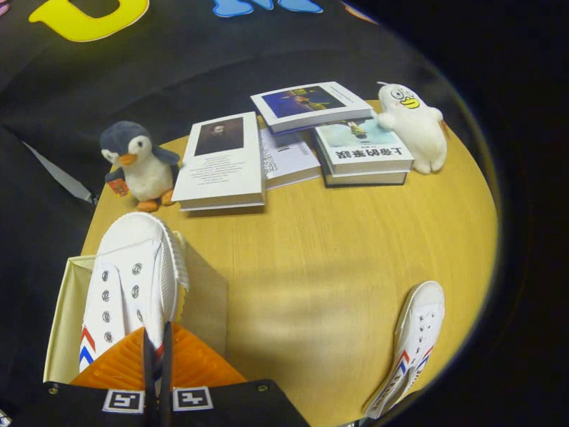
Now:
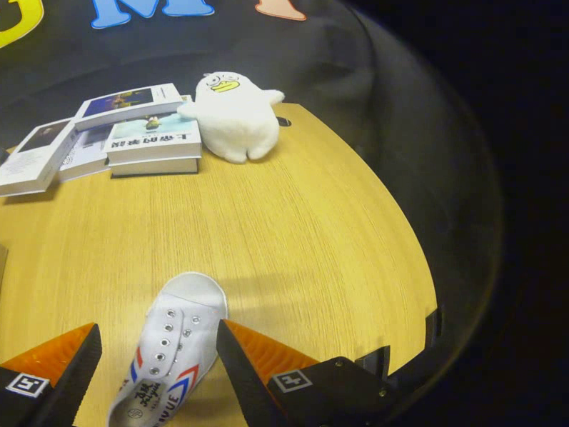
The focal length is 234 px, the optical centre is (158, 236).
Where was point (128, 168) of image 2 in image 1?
[349, 179]
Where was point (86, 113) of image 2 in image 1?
[276, 112]
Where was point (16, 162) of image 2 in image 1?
[205, 168]
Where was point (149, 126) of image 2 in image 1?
[356, 133]
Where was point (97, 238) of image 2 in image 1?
[343, 256]
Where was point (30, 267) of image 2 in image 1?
[271, 291]
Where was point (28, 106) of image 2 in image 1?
[166, 100]
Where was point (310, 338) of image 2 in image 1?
out of view
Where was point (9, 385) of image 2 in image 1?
on the gripper
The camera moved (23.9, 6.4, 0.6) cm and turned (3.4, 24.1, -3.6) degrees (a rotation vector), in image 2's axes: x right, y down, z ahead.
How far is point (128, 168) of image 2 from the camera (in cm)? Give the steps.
Same point in image 1: (349, 179)
Lens distortion: too large to triangulate
Estimated depth ≈ 40.5 cm
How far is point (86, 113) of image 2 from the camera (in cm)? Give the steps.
Same point in image 1: (276, 112)
Lens distortion: too large to triangulate
Estimated depth ≈ 44.3 cm
